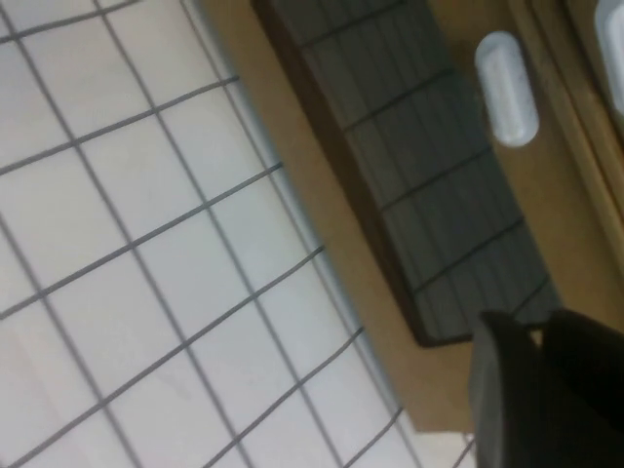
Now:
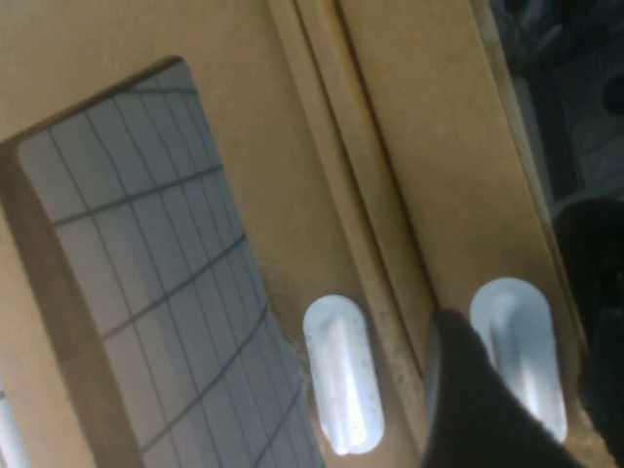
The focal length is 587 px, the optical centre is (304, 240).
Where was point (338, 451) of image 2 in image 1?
[503, 145]
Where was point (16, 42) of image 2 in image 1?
out of view
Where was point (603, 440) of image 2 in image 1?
on the gripper
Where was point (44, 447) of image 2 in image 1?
[309, 190]
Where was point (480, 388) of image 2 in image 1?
on the gripper
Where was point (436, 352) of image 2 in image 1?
on the gripper
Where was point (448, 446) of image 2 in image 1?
on the gripper
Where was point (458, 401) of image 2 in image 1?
on the gripper
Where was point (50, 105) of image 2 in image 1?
out of view
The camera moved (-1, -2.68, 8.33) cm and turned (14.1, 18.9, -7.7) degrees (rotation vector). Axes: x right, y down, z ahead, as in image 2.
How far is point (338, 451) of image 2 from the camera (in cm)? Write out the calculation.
In image 1: (503, 145)
Lens distortion: small
Without the rotation = (503, 145) rotated by (-14.1, -18.9, 7.7) degrees = (302, 306)
Shift in y = 306 − 451 = -145 px
Pixels from centre = 306 − 240 = 66 px
Depth = (focal length × move down − pixels from centre × move ahead) ÷ shift = (587 × (-2.68) − 66 × 8.33) ÷ (-145) = (-1573.16 − 549.78) ÷ (-145) = -2122.94 ÷ (-145) = 14.6 cm
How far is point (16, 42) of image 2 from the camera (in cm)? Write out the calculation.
In image 1: out of view, so can't triangulate
Depth ≈ 16.5 cm
